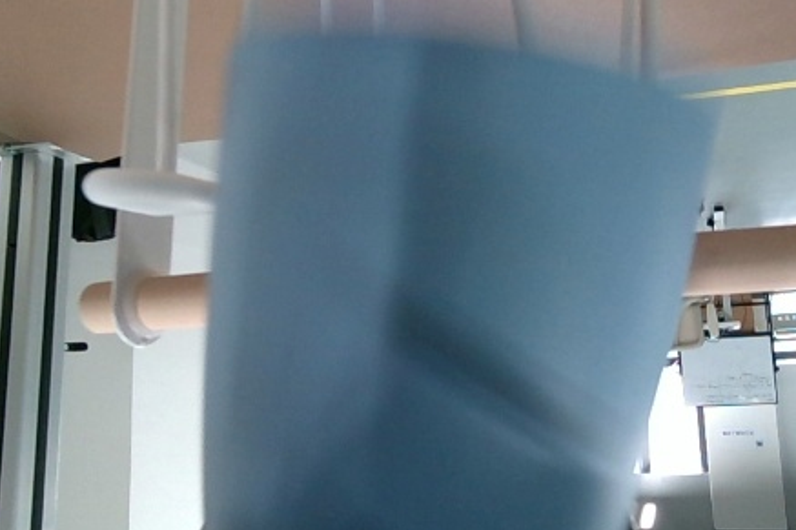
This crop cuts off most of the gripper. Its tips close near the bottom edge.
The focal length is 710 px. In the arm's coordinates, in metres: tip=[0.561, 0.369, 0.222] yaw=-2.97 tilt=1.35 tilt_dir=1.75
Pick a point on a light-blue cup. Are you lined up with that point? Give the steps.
Light-blue cup: pixel (456, 221)
Going straight down, the gripper lands: above the picture
Offset right in the picture ≈ 0.011 m
Offset up in the picture ≈ 0.093 m, ignoring height (the point only appears below the landing spot because of the viewpoint)
Picture right, in the arm's axes = (cos(yaw), sin(yaw)) = (cos(-2.97), sin(-2.97)) = (-0.985, -0.171)
Picture up, in the arm's axes = (-sin(yaw), cos(yaw)) = (0.171, -0.985)
Move = offset right * picture right + offset up * picture up = 0.011 * (-0.985, -0.171) + 0.093 * (0.171, -0.985) = (0.005, -0.093) m
Goal = tip + move = (0.561, 0.369) + (0.005, -0.093) = (0.566, 0.276) m
Distance to move = sqrt(0.005^2 + (-0.093)^2) = 0.093 m
Lined up (within 0.02 m)? 0.093 >= 0.02, so no
